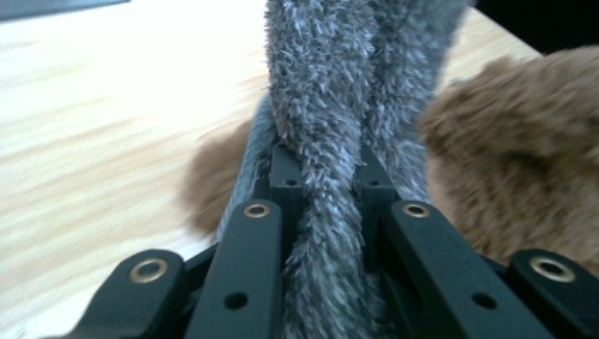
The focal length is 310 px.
<question>Kindly provide the distance between point (20, 65) and the cloth at (332, 106).
Options: 16 centimetres | 32 centimetres</question>
<answer>32 centimetres</answer>
<question>Could you estimate how far the cloth at (332, 106) is from the camera?
Options: 10 centimetres | 24 centimetres | 16 centimetres | 6 centimetres</question>
<answer>10 centimetres</answer>
<question>Distance of point (390, 106) from the lens?
Options: 7 centimetres | 12 centimetres | 4 centimetres | 2 centimetres</question>
<answer>12 centimetres</answer>
<question>distance from camera to point (68, 278)?
Options: 19 centimetres | 31 centimetres | 7 centimetres | 11 centimetres</question>
<answer>19 centimetres</answer>
<question>Does point (550, 293) lie beyond 2.9 centimetres of the camera?
Options: Yes | No</question>
<answer>Yes</answer>
